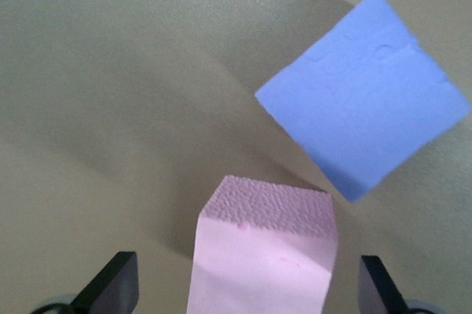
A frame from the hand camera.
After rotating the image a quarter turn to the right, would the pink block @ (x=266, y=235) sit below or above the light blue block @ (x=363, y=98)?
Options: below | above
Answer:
above
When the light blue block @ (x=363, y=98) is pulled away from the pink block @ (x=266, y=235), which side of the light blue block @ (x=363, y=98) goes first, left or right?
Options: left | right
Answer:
right
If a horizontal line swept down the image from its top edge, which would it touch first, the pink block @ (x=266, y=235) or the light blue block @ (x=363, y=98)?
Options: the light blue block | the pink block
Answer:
the light blue block
